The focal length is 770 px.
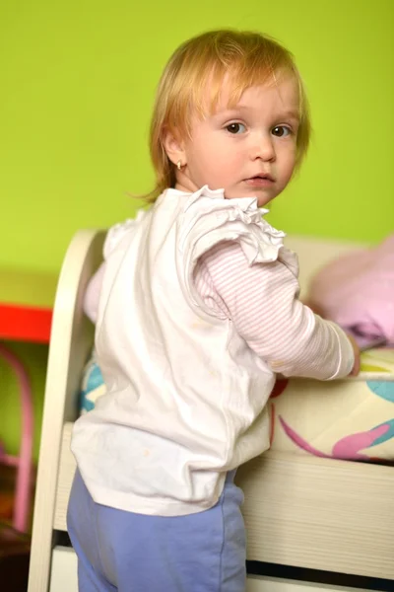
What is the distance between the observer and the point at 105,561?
0.86 meters

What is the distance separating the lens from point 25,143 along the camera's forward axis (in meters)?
1.78

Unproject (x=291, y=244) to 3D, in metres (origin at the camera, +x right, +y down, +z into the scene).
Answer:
(0.21, -0.11, 1.68)

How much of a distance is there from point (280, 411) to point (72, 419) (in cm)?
29

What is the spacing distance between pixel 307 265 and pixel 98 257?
2.09 feet

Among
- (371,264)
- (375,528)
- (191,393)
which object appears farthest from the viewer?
(371,264)

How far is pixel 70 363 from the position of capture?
41.2 inches

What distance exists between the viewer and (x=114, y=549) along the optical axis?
2.74 feet

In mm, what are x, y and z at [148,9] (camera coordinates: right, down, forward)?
(-110, -647, 1742)

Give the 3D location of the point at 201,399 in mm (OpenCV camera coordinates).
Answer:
(5, 111, 829)

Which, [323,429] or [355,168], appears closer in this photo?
[323,429]

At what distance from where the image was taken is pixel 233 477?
3.03ft

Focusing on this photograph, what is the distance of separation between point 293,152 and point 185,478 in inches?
15.6

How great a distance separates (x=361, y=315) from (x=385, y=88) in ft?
2.54

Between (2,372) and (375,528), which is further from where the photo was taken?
(2,372)

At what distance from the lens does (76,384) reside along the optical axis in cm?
108

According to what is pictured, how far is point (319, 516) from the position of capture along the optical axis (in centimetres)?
101

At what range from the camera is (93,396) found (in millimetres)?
1076

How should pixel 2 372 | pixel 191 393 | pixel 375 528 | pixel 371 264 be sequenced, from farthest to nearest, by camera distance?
pixel 2 372
pixel 371 264
pixel 375 528
pixel 191 393

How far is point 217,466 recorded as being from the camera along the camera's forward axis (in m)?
0.81

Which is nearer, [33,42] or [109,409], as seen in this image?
[109,409]

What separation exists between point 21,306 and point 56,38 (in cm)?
82

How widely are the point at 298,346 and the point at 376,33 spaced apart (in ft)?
3.80
